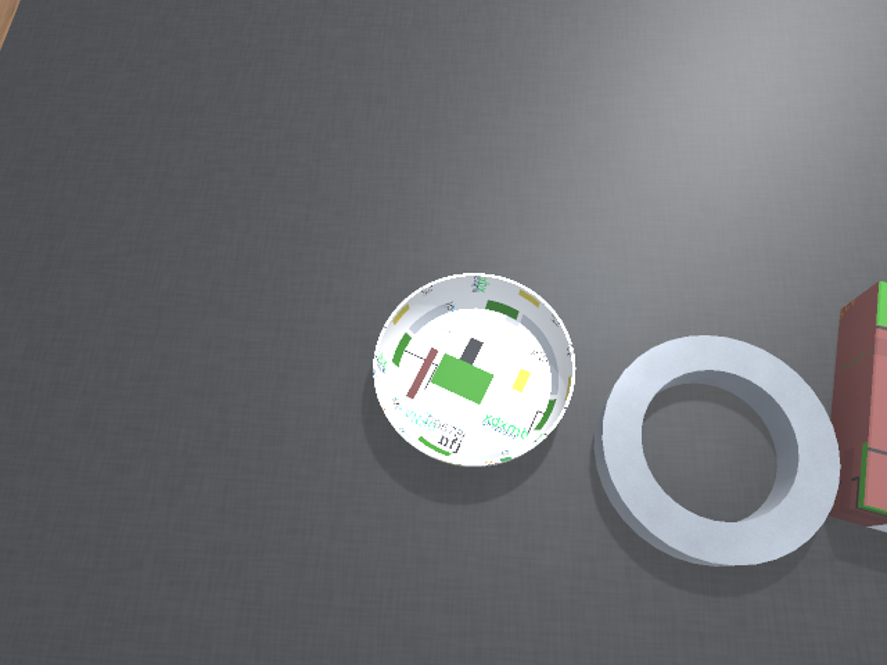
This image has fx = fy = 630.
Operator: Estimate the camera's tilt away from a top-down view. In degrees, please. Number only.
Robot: 21
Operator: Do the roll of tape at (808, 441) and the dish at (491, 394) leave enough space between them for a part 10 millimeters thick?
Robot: yep
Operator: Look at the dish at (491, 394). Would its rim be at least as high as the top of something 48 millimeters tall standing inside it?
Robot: nope
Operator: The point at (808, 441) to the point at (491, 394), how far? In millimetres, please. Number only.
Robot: 160
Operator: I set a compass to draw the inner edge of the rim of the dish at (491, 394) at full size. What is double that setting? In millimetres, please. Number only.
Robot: 102
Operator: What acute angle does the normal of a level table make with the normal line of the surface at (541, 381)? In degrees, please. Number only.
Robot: 0
